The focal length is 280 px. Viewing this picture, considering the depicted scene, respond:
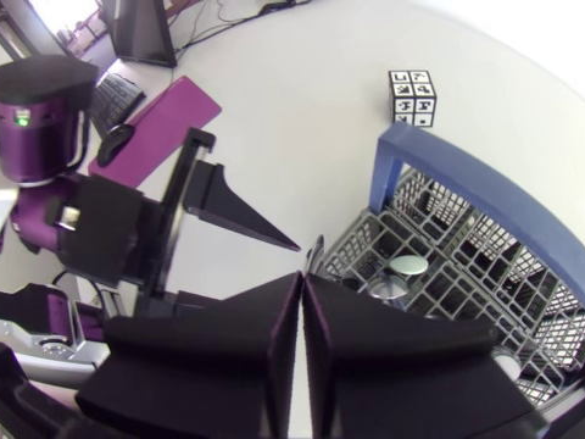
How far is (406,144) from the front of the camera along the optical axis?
11.0 centimetres

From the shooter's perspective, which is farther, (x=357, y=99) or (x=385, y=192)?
(x=357, y=99)

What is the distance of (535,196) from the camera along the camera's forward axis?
261 mm

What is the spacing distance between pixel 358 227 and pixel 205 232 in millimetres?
251

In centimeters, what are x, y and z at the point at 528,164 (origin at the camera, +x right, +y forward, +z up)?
(33.1, 28.0, 7.4)

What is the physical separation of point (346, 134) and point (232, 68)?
1.118 ft

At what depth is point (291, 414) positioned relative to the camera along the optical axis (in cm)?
25.3

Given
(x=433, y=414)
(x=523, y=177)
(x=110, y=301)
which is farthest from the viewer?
(x=110, y=301)

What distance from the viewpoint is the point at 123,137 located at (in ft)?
1.715

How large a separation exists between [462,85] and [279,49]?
387 mm

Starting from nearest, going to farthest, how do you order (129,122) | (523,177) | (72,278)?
1. (523,177)
2. (72,278)
3. (129,122)

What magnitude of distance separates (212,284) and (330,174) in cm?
21.2

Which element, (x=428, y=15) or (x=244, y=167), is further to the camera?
(x=428, y=15)

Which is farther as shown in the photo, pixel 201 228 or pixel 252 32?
pixel 252 32

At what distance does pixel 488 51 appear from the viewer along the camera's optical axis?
1.239ft

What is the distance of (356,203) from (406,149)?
227 mm

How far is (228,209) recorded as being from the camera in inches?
6.56

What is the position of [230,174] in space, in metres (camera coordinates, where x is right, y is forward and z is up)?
(-0.093, 0.408, 0.067)

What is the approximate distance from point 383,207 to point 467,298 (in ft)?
0.291

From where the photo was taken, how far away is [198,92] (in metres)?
0.535

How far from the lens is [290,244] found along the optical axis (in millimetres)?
193

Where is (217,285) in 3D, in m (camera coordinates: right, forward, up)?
(-0.096, 0.341, -0.086)

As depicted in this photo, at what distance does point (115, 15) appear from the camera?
65.3cm
